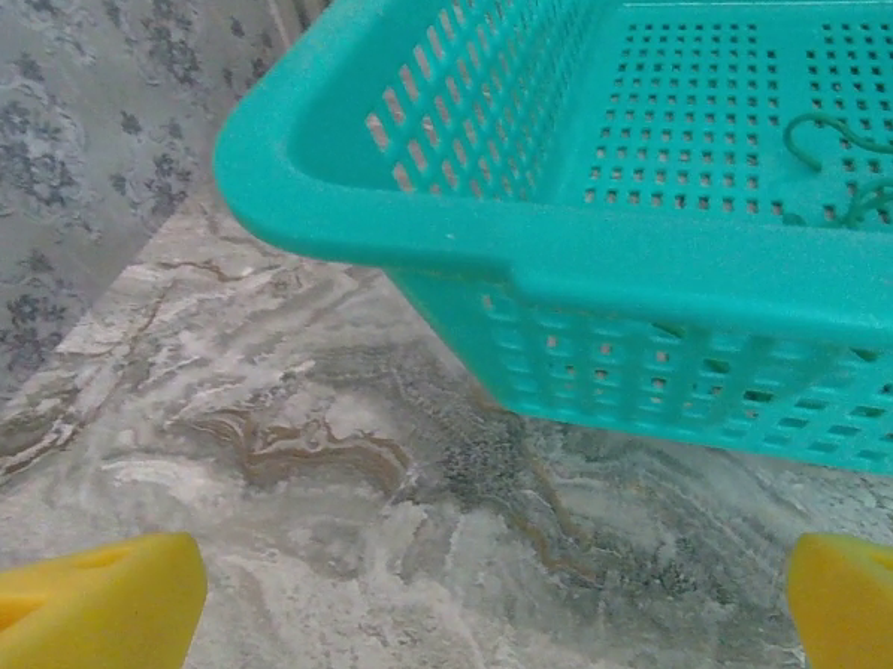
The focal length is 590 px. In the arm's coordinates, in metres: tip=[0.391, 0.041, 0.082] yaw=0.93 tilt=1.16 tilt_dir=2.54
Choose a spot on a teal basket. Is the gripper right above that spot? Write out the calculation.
Teal basket: pixel (562, 166)
Going straight down, the gripper lands at: (520, 664)
Error right in the image ≈ 0.025 m
Error up in the image ≈ 0.189 m
Image right, in the arm's axes = (cos(yaw), sin(yaw)) = (cos(0.93), sin(0.93)) = (0.598, 0.802)
Image up, in the arm's axes = (-sin(yaw), cos(yaw)) = (-0.802, 0.598)
Move = error right × image right + error up × image up = 0.025 × (0.598, 0.802) + 0.189 × (-0.802, 0.598) = (-0.137, 0.133) m
Target = tip + move = (0.391, 0.041) + (-0.137, 0.133) = (0.254, 0.174) m
Distance to move = √((-0.137)² + 0.133²) = 0.191 m
Lined up (within 0.02 m)? 0.191 ≥ 0.02, so no
